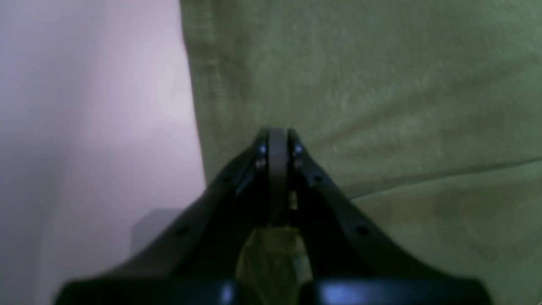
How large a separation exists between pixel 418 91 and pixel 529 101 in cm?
6.5

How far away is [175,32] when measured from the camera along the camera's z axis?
0.110 m

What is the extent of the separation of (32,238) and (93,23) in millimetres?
112

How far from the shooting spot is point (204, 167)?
0.114 metres

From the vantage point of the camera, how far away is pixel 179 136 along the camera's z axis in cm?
11.2

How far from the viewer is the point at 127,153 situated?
0.367ft

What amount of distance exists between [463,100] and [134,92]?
18.0cm

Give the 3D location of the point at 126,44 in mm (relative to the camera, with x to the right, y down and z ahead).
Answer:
(-71, -53, 109)

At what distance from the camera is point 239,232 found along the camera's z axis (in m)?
0.091

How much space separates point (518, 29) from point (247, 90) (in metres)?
0.164

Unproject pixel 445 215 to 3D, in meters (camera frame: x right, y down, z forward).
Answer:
(0.101, 0.036, 0.135)

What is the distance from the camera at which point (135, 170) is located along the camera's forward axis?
113 millimetres

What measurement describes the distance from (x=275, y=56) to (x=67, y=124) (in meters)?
0.111

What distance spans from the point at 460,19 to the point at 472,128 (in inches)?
2.54

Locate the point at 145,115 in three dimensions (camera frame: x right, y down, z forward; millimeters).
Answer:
(-63, -19, 110)

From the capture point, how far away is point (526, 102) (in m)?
0.131

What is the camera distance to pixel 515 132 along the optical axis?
13.1 cm

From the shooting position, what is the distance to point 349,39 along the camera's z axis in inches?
5.08
